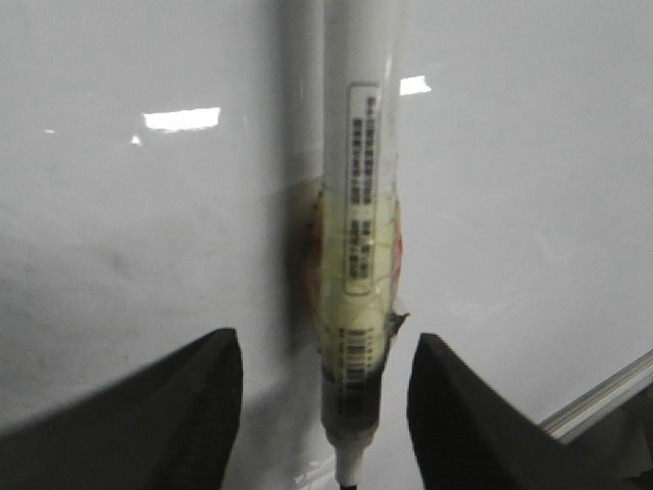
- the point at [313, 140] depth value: 11.4 cm
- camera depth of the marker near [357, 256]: 9.4 cm
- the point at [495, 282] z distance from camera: 16.5 cm
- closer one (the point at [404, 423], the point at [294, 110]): the point at [294, 110]
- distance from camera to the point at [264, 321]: 12.1 cm
